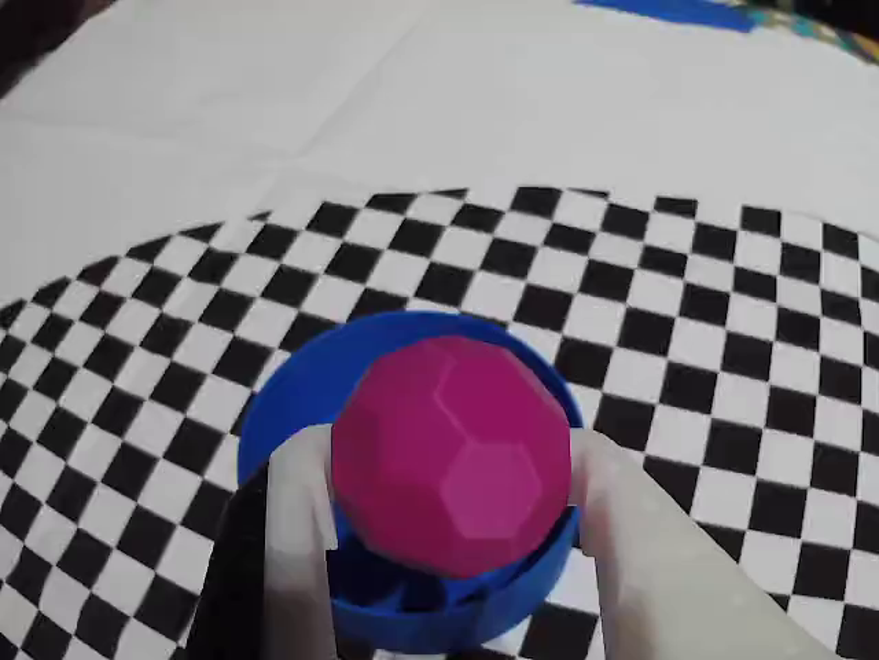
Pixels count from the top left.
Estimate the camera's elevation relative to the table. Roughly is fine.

22 centimetres

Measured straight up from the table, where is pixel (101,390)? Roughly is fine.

0 centimetres

